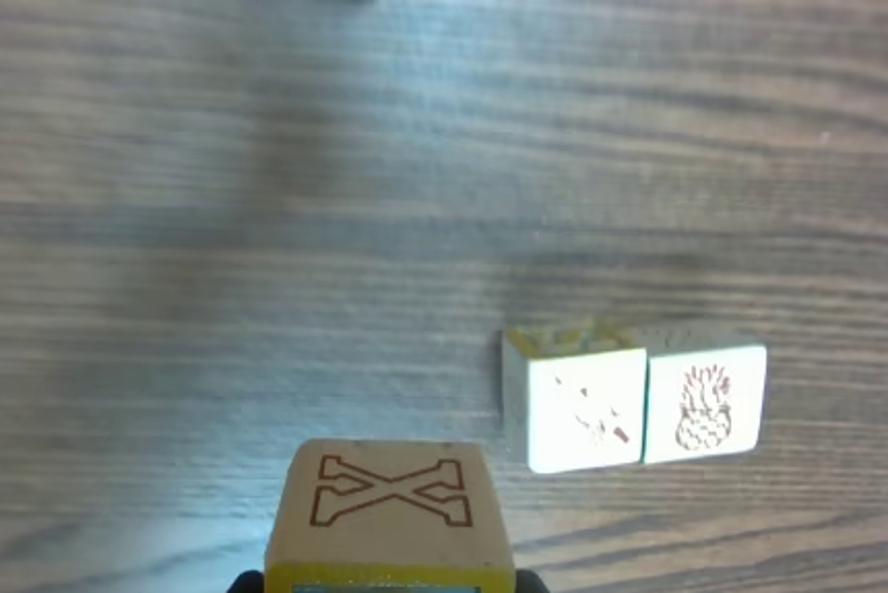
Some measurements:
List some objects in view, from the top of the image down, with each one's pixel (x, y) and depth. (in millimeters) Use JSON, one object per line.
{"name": "white cube block", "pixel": [707, 381], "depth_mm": 167}
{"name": "white cube block", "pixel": [573, 397], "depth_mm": 166}

